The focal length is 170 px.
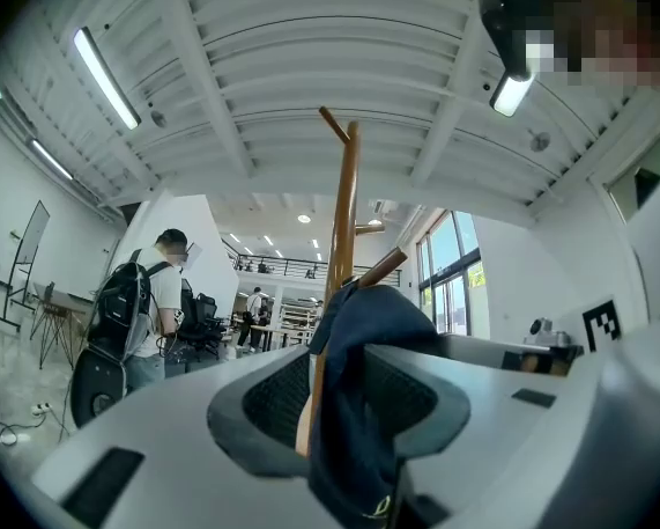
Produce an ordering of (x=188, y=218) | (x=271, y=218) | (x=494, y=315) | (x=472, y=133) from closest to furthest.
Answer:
(x=472, y=133)
(x=494, y=315)
(x=188, y=218)
(x=271, y=218)

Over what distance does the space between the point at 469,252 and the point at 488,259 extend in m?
0.841

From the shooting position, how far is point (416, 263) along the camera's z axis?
6.201 metres

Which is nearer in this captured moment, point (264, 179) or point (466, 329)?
point (264, 179)

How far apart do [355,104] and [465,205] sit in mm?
1591

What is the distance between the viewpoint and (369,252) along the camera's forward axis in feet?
22.317

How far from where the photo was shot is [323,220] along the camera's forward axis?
6695 mm

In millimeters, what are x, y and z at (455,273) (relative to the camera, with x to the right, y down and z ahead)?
(3254, 262, 3914)

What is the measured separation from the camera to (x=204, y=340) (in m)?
2.894

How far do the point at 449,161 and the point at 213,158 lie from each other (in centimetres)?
277.5

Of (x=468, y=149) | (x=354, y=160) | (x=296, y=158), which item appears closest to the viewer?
(x=354, y=160)

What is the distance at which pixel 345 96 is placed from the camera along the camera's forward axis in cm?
108.4

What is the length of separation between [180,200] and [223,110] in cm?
224.0

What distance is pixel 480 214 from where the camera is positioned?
5.495 ft

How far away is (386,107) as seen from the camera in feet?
3.622

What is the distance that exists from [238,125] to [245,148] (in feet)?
0.901

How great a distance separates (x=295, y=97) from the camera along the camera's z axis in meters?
1.130

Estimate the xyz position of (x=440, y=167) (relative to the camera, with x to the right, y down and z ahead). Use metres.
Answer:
(1.184, -1.042, 1.520)

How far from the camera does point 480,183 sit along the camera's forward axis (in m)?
1.548

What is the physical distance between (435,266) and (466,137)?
4.642 meters

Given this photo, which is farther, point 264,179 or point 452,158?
point 264,179

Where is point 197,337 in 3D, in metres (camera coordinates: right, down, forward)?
(-2.358, 1.300, 2.588)

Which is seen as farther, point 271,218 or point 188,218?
point 271,218
